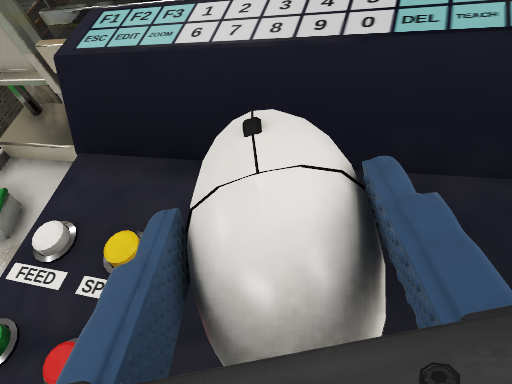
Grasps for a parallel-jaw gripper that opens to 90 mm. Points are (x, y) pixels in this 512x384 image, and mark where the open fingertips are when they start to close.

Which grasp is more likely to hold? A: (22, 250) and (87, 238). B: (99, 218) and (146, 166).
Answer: A

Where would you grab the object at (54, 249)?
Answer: [[26, 269], [81, 214]]

